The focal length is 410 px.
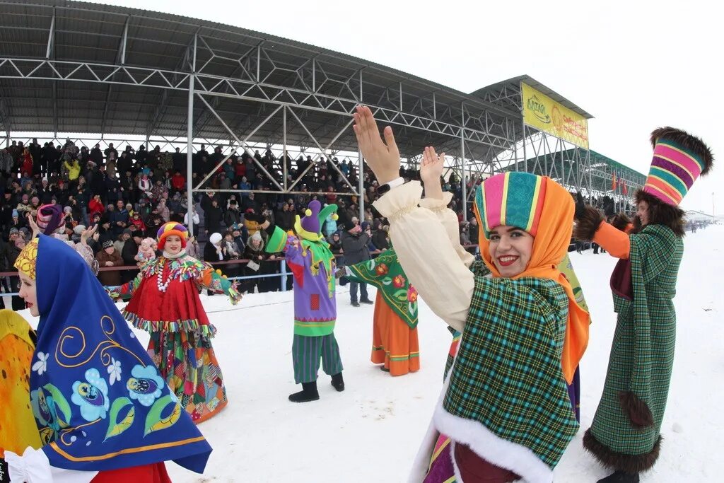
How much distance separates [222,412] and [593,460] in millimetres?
2750

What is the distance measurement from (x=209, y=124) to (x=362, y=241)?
9725mm

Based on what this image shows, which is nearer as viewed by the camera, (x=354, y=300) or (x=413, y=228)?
(x=413, y=228)

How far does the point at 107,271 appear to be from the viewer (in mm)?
6781

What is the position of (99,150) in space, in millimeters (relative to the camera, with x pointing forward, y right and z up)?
(10062, -6422, 2230)

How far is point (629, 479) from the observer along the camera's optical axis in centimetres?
225

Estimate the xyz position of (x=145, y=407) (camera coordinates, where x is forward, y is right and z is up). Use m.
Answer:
(1.37, -0.72, -0.55)

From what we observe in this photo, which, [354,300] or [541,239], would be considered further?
[354,300]

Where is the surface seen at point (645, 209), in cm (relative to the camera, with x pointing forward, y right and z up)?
(232, 160, 18)

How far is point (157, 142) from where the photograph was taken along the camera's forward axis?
14648mm

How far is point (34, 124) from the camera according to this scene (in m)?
12.7

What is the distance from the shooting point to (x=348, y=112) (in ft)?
38.0

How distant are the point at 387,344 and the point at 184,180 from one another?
8492mm

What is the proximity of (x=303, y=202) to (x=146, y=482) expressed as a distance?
34.1 feet

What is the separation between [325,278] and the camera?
12.6 ft

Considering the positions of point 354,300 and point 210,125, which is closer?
point 354,300

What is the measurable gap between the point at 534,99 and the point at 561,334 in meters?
16.4

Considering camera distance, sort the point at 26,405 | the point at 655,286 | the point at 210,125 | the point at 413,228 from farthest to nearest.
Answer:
the point at 210,125, the point at 655,286, the point at 26,405, the point at 413,228

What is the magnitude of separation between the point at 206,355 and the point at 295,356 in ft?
2.42

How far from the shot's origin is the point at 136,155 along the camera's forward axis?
10422mm

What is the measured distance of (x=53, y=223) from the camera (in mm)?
1891

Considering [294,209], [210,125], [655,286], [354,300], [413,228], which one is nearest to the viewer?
[413,228]

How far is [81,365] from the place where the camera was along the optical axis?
4.17 feet
